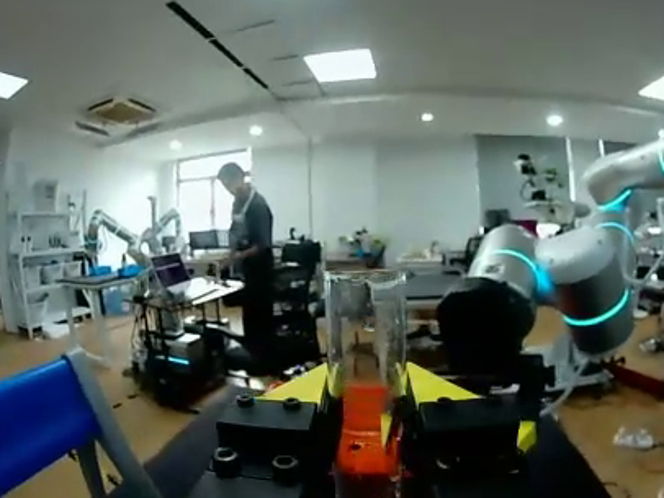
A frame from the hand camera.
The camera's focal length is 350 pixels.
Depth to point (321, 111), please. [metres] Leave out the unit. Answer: 4.03
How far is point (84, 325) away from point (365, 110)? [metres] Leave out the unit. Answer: 4.44
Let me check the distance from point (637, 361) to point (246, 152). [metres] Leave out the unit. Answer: 5.60
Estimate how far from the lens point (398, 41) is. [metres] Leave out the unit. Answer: 2.48
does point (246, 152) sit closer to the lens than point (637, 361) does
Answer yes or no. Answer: no
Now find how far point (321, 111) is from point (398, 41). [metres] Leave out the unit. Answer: 1.68
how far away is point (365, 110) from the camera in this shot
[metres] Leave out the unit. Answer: 3.98
